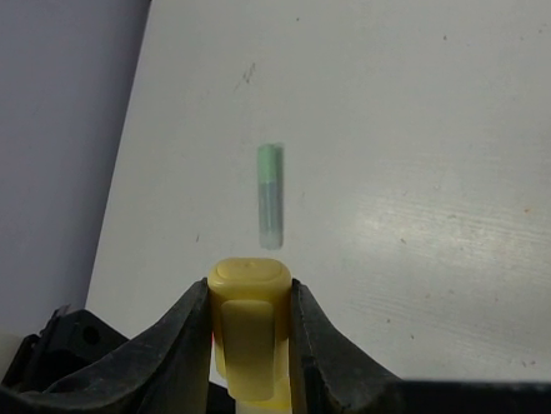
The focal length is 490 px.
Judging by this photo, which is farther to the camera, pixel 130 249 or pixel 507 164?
pixel 130 249

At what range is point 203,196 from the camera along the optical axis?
0.635 metres

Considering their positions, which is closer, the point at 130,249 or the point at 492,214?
the point at 492,214

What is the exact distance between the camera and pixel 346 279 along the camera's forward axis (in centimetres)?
48.8

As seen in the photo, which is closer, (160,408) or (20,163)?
(160,408)

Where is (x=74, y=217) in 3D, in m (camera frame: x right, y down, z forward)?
(-0.322, 0.016, 0.782)

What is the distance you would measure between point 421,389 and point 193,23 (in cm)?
73.6

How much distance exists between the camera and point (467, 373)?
404 mm

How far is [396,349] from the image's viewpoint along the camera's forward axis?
44.4 cm

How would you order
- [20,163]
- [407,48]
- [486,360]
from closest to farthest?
[486,360] < [407,48] < [20,163]

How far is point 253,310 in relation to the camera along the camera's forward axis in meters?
0.131

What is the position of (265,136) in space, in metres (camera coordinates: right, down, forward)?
(-0.012, -0.082, 0.586)

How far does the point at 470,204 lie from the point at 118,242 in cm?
51.1

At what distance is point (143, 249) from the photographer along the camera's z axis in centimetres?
69.4

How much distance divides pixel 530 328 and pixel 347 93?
0.940 feet

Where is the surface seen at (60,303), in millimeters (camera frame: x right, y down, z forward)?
(-347, 155, 778)

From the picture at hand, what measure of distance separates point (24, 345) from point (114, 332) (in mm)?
34

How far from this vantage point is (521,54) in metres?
0.425

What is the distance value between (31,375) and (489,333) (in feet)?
1.148

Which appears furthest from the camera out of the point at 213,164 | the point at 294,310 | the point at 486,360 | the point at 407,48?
the point at 213,164

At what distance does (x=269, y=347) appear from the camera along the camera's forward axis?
0.454 feet

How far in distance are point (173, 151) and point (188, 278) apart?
180mm

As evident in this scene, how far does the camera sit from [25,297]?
0.735 meters
